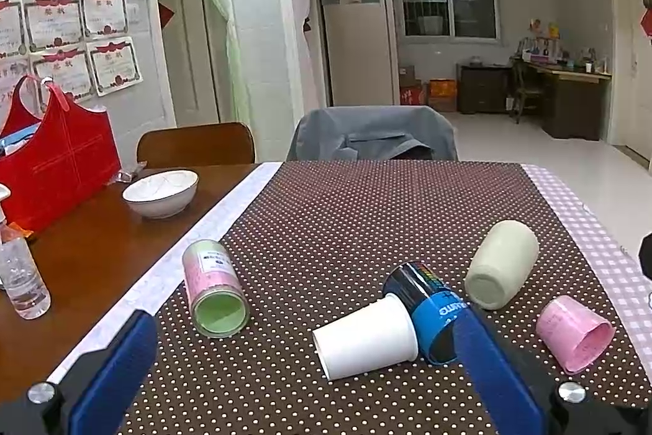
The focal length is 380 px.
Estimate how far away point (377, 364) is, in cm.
33.8
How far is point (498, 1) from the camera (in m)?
4.020
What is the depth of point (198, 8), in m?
2.211
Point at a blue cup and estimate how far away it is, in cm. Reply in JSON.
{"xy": [428, 310], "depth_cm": 34.8}
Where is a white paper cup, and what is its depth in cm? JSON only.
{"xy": [366, 345], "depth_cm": 33.4}
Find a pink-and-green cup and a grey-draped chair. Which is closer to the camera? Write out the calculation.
Pink-and-green cup: at (215, 297), depth ≈ 41.1 cm
Grey-draped chair: at (372, 133), depth ≈ 113.8 cm
Depths: 41.1 < 113.8
Answer: pink-and-green cup
